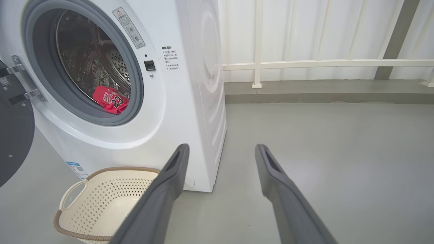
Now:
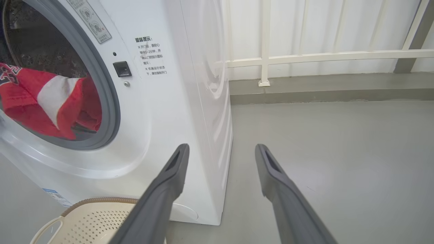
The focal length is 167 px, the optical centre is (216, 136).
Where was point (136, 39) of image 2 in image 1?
[162, 47]
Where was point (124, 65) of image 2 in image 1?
[151, 63]
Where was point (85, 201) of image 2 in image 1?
[105, 169]
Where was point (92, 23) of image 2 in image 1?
[133, 35]
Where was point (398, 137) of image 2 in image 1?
[366, 132]
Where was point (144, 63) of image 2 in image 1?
[166, 62]
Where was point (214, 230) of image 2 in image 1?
[207, 199]
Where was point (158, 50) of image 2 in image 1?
[175, 54]
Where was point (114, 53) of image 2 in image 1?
[145, 55]
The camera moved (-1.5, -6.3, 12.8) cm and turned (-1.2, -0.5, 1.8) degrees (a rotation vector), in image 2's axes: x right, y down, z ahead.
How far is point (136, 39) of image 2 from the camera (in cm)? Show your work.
Match in image 1: (162, 47)
Lens distortion: small
With the camera's turn undone = (162, 47) rotated by (1.2, 0.5, -1.8) degrees = (160, 44)
Disparity in x = 160 − 136 = 24 px
Pixels from centre = 160 − 216 = -56 px
Depth = (focal length × move right − pixels from centre × move ahead) ÷ disparity = (167 × (-1.5) − (-56) × 12.8) ÷ 24 = (-250.5 − (-716.8)) ÷ 24 = 466.3 ÷ 24 = 19.4 cm
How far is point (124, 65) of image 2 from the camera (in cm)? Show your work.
Match in image 1: (151, 63)
Lens distortion: small
With the camera's turn undone = (151, 63) rotated by (1.2, 0.5, -1.8) degrees = (150, 61)
Disparity in x = 150 − 124 = 26 px
Pixels from centre = 150 − 216 = -66 px
Depth = (focal length × move right − pixels from centre × move ahead) ÷ disparity = (167 × (-1.5) − (-66) × 12.8) ÷ 26 = (-250.5 − (-844.8)) ÷ 26 = 594.3 ÷ 26 = 22.9 cm
